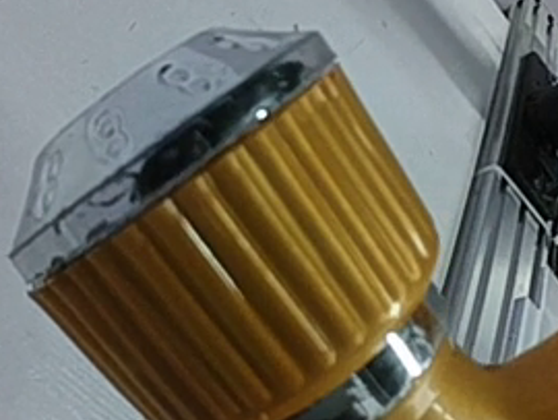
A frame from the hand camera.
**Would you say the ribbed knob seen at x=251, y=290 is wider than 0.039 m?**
no

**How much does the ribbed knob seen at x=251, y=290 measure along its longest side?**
0.03 m, roughly.

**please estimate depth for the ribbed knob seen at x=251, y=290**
0.06 m, roughly.

